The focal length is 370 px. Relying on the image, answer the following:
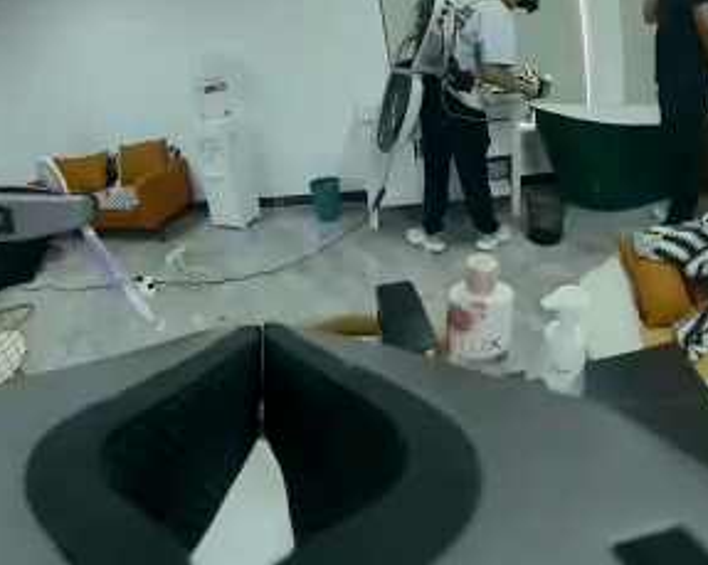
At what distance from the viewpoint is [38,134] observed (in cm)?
264.4

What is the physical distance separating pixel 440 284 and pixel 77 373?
1932 millimetres

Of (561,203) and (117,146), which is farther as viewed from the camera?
(117,146)

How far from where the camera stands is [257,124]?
257.1 cm

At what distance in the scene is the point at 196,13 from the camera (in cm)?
208.1

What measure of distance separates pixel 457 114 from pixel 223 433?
1.89m

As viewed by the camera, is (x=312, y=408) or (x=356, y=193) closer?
(x=312, y=408)

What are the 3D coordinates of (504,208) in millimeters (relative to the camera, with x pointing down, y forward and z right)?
(-441, 2463, 1005)

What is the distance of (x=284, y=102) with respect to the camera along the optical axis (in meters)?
2.47

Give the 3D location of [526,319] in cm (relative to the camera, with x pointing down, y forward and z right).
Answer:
(18.4, 167.1, 74.1)

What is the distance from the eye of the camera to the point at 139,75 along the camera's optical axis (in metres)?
2.34

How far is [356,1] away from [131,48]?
6.139 feet

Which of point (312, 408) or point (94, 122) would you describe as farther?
point (94, 122)

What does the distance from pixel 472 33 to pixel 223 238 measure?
2.03 metres

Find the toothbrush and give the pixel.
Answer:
[114, 272]

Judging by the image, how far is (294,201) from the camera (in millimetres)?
2908

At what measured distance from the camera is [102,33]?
2128 mm

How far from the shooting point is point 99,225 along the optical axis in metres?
2.56
